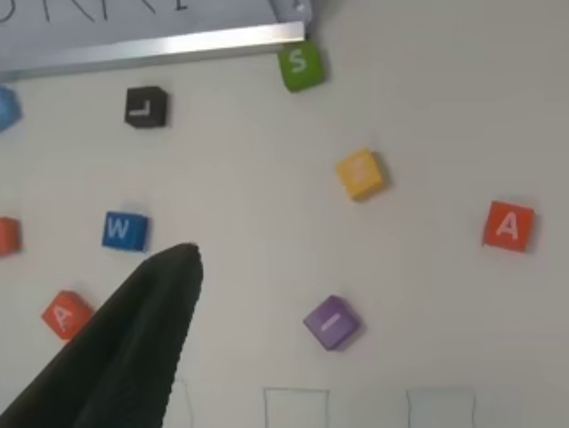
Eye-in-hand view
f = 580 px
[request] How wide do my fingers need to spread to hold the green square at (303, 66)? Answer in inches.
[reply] Approx. 1.3 in
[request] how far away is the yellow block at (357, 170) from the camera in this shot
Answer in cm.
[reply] Approx. 42.3 cm
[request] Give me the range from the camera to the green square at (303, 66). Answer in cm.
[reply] Approx. 43.8 cm
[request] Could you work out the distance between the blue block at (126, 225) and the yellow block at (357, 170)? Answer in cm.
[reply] Approx. 19.6 cm
